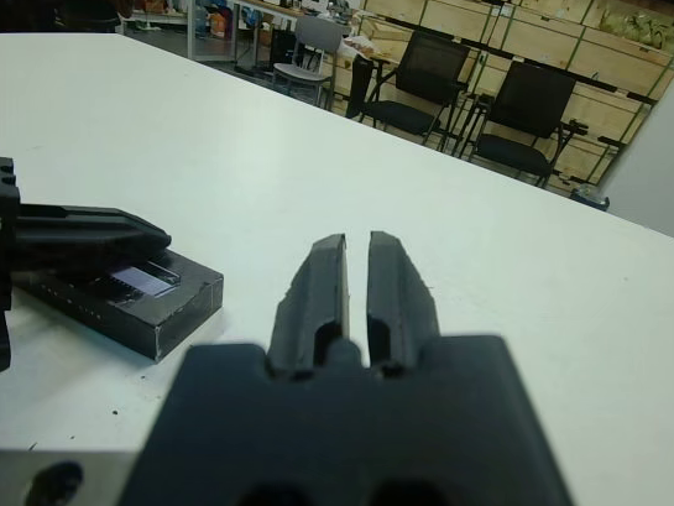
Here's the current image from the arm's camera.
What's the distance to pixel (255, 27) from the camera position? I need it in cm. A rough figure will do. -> Around 364 centimeters.
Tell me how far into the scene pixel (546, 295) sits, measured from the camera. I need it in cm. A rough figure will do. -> Around 34 centimeters.
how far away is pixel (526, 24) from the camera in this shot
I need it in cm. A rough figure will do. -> Around 227 centimeters.
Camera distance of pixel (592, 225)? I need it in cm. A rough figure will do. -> Around 52 centimeters.
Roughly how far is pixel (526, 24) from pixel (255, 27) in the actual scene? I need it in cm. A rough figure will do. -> Around 253 centimeters.
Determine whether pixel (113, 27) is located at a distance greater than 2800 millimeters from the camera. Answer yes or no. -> No.
